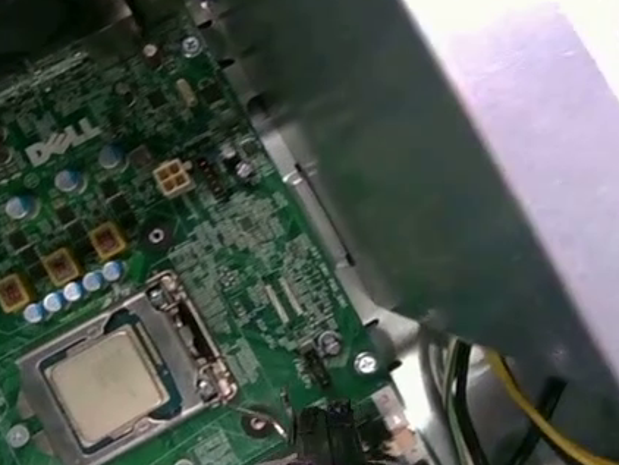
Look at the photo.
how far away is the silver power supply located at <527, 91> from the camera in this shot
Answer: 74 mm
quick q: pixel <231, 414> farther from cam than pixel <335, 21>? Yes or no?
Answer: yes
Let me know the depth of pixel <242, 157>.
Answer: 211 mm
